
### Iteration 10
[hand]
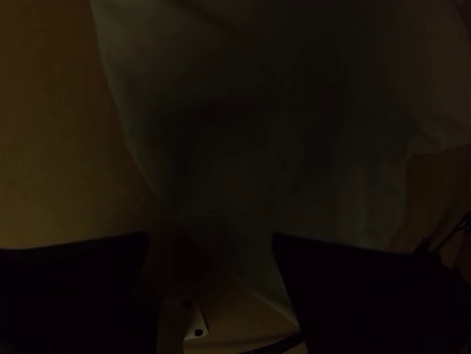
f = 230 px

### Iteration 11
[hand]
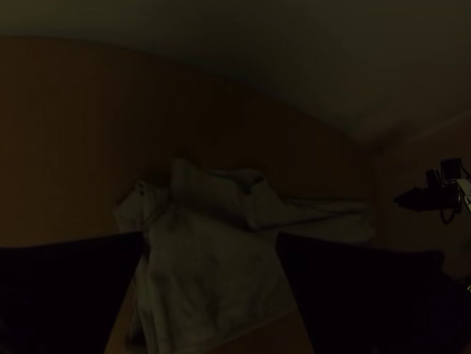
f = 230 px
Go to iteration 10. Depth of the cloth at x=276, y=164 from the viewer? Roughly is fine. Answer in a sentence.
The cloth at x=276, y=164 has a depth from the camera of 0.14 metres.
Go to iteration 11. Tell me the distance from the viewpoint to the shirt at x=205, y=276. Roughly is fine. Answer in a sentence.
Judging by eye, the shirt at x=205, y=276 is 0.23 metres from the camera.
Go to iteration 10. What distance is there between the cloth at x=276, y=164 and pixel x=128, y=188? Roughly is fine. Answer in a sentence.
As the crow flies, the cloth at x=276, y=164 to pixel x=128, y=188 is 0.09 metres.
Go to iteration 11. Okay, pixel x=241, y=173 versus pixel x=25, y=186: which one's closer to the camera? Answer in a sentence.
Of pixel x=241, y=173 and pixel x=25, y=186, the lower depth value goes to pixel x=25, y=186.
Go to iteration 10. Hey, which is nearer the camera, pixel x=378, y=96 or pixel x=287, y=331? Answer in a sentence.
Comparing how far pixel x=378, y=96 and pixel x=287, y=331 are from the camera, the nearer is pixel x=378, y=96.
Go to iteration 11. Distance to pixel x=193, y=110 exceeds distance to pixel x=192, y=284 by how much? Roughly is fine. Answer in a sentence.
The camera's distance to pixel x=193, y=110 is greater than its distance to pixel x=192, y=284 by 0.10 metres.
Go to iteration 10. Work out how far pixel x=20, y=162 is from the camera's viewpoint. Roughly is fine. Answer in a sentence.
Seen from the camera, pixel x=20, y=162 lies at a depth of 0.10 metres.
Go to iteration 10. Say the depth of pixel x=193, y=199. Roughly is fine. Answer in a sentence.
From where the picture was taken, pixel x=193, y=199 is about 0.14 metres away.
